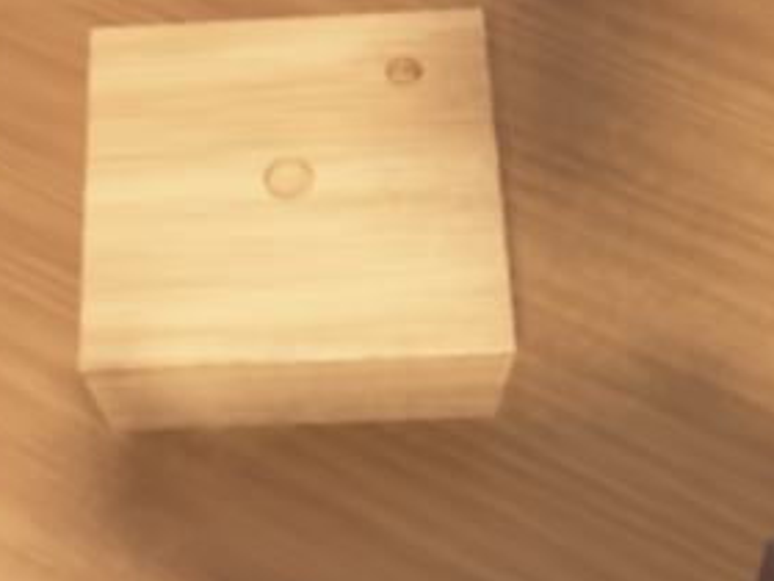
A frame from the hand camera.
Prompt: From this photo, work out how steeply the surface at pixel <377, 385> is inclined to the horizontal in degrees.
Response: 90 degrees

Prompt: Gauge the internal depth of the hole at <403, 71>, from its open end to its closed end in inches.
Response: 0.2 inches

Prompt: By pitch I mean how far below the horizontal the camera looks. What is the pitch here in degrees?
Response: 65 degrees

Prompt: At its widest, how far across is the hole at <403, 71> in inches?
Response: 0.3 inches

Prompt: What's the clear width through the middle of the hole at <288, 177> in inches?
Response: 0.4 inches

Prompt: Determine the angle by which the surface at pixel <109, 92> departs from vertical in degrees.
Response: 90 degrees

